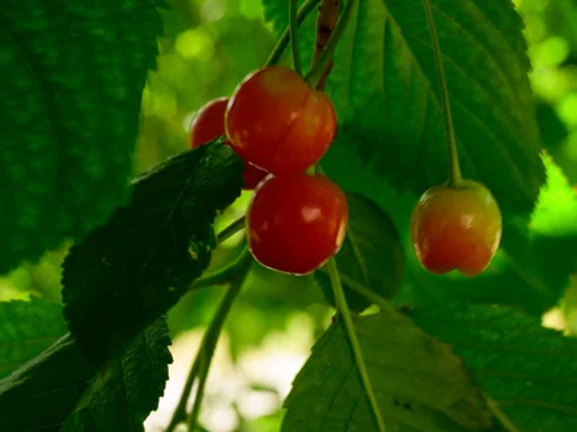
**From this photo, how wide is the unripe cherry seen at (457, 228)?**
1.8 cm

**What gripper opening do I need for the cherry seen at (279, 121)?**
1.9 cm

